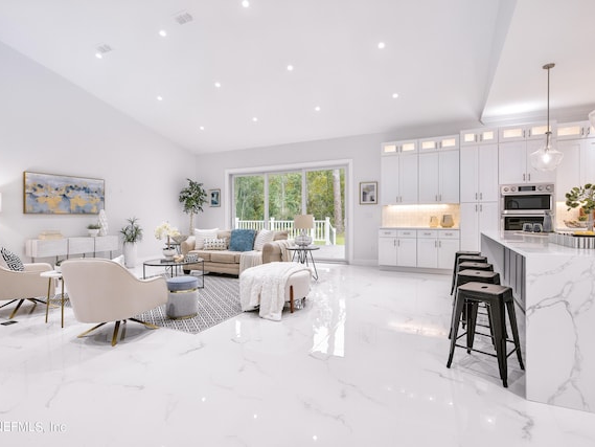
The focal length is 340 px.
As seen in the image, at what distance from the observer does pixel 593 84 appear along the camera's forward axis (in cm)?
476

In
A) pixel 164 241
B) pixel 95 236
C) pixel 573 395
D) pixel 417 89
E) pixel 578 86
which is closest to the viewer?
pixel 573 395

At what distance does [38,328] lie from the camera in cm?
351

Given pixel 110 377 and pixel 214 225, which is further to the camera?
pixel 214 225

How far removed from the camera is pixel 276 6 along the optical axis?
4392 mm

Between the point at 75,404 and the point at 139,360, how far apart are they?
0.66m

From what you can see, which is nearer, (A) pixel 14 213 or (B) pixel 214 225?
(A) pixel 14 213

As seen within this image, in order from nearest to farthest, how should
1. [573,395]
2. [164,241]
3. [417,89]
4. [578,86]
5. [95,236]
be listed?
1. [573,395]
2. [578,86]
3. [417,89]
4. [95,236]
5. [164,241]

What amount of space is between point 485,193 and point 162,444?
6188mm

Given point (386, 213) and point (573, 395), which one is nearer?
point (573, 395)

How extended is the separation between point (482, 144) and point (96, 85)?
7.41 metres

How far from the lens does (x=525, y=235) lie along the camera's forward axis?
372 cm

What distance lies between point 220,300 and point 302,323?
1.47 meters

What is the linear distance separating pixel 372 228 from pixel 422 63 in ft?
11.5

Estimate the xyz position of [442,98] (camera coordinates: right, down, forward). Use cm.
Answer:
(252, -216, 605)

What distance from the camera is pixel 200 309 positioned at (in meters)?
4.19

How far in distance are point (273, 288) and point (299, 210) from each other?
4.74 meters

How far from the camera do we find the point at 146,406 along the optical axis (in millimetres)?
2061

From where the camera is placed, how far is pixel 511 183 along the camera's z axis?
5.97 metres

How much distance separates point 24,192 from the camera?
603 cm

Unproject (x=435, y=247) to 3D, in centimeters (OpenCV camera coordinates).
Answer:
(259, 45, 655)

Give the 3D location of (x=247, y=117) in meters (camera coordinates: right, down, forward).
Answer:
(-1.09, -2.29, 7.41)

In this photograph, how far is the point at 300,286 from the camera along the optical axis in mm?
4214
